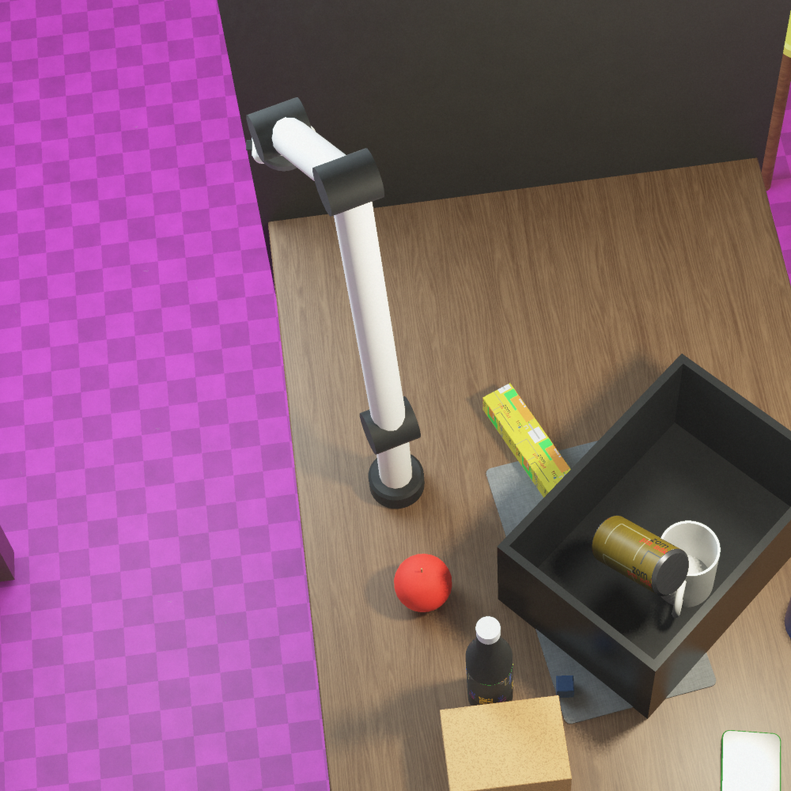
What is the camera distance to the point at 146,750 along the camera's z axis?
353.6cm

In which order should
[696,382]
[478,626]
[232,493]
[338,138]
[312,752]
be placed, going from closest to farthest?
[478,626] < [696,382] < [338,138] < [312,752] < [232,493]

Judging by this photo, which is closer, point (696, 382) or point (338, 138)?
point (696, 382)

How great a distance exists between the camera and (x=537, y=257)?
9.806 ft

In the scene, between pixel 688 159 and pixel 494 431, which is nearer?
pixel 494 431

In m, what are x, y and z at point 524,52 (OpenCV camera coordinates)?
(0.178, -0.475, 2.767)

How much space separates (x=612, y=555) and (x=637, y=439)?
0.693ft

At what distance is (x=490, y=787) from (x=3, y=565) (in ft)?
4.650

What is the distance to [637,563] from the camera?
256.6 cm

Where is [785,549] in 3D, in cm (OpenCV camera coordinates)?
(52.1, 20.5, 266.7)

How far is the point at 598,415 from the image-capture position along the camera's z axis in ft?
9.359

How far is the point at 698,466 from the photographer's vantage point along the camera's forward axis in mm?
2802

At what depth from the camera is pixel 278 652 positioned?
3612 millimetres

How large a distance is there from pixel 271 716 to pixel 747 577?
1.233 meters

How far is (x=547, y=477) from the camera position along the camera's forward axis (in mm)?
2764

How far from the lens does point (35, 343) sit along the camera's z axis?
3.960 metres

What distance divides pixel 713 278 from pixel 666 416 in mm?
279

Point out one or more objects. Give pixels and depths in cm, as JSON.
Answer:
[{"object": "can", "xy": [640, 555], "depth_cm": 256.6}, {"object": "block", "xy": [565, 686], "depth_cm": 263.0}]
